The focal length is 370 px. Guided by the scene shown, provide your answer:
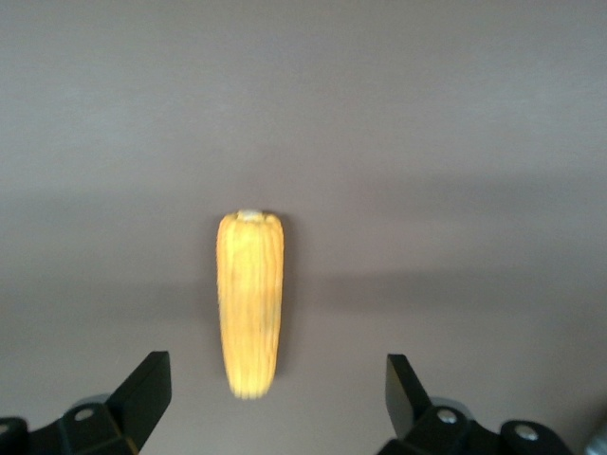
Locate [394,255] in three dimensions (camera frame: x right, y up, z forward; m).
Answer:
(0.074, -0.022, 0.310)

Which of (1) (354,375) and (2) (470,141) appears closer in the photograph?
(2) (470,141)

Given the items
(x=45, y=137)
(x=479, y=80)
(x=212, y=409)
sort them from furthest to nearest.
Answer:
(x=212, y=409), (x=45, y=137), (x=479, y=80)

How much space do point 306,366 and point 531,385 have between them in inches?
8.13

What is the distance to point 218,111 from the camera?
0.29 m

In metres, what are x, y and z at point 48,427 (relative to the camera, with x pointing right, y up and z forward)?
(-0.075, -0.057, 0.106)

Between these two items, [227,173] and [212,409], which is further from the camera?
[212,409]

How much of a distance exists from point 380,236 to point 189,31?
219mm

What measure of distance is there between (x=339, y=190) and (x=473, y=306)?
15.6 centimetres

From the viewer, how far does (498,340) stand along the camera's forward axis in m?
0.32

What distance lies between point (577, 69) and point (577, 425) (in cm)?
31.4

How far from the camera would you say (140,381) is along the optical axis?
122 mm

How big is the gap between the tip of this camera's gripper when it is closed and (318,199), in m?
0.16

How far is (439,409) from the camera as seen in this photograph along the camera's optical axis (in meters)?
0.11

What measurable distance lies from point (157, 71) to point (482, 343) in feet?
1.17

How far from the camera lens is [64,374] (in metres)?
0.35

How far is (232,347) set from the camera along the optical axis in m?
0.29

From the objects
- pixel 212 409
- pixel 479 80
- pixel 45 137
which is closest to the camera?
pixel 479 80

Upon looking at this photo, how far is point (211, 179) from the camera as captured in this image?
30.1 centimetres

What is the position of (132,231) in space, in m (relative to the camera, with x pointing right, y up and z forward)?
(-0.149, -0.002, 0.313)

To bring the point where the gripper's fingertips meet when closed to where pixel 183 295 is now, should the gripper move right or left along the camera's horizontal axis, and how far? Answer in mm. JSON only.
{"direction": "left", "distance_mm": 98}

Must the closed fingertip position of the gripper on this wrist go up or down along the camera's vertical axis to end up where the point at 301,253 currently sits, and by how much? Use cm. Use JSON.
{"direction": "up", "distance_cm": 3.9}

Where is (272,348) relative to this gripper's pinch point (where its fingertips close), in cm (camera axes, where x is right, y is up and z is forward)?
(-1.6, -3.8, 13.5)

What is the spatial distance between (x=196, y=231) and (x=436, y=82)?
8.89 inches

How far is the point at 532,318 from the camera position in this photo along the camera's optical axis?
1.043 ft

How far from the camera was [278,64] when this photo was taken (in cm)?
27.9
